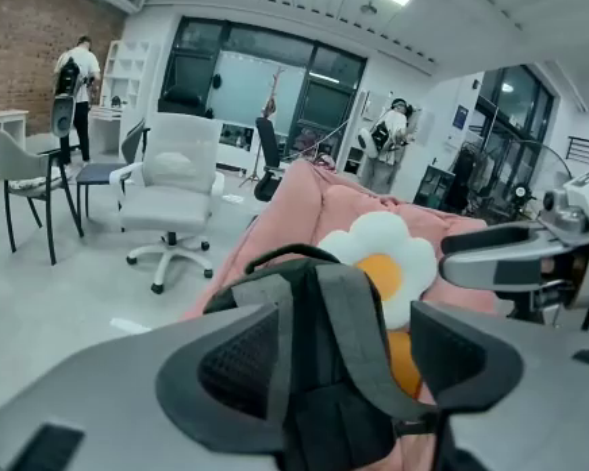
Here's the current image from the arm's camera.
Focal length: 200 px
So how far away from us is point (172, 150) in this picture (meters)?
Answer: 1.190 meters from the camera.
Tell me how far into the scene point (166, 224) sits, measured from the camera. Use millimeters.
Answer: It's 1014 millimeters away.
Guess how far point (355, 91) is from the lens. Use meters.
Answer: Somewhere near 2.986 meters.
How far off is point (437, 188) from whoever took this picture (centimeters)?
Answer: Maybe 335.9 centimeters.
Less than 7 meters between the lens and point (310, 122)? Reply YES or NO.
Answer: YES
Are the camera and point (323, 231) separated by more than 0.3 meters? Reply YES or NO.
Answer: YES
